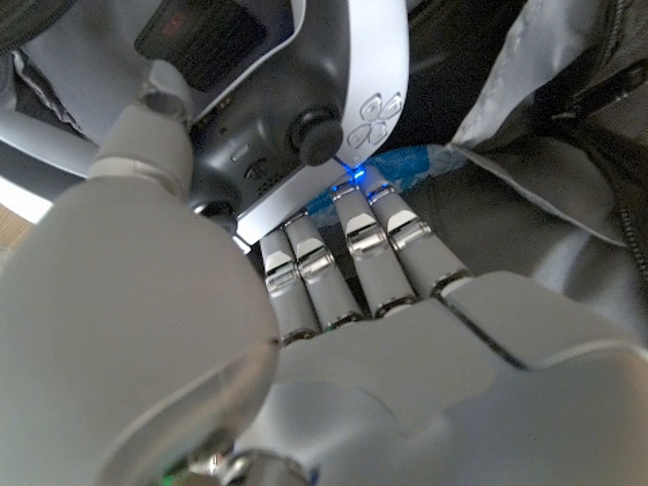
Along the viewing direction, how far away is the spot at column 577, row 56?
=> 13.4 centimetres
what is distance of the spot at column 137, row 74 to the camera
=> 17.3 centimetres
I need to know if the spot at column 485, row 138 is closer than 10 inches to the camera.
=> Yes
